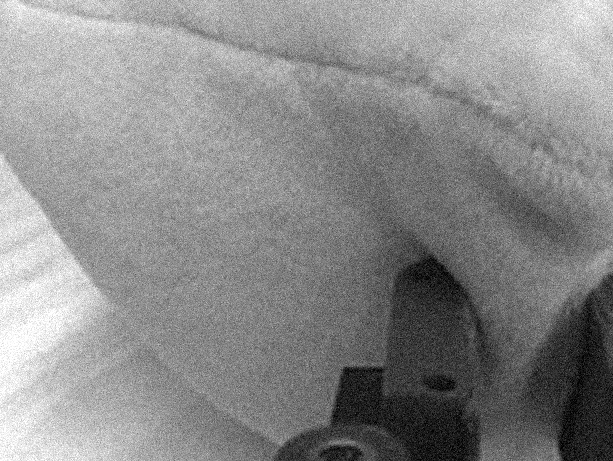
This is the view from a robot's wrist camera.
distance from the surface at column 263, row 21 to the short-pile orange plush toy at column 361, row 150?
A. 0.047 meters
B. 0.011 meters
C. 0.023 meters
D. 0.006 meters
C

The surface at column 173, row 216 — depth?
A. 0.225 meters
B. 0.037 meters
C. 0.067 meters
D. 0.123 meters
D

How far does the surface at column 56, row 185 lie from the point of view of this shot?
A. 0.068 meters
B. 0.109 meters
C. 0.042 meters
B

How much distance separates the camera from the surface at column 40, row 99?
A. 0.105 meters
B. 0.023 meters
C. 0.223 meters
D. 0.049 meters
A

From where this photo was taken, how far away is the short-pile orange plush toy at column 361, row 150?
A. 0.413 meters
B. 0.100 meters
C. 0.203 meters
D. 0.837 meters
B

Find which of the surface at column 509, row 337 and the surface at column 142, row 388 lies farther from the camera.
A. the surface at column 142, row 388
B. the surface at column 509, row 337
A

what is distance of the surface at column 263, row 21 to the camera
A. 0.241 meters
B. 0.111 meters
B

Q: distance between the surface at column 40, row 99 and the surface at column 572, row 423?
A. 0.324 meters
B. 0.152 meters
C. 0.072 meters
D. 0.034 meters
C

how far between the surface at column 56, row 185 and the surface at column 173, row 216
0.019 meters

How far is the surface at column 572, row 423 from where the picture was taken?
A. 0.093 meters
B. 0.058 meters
A

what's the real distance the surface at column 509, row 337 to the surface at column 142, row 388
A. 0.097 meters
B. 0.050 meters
A

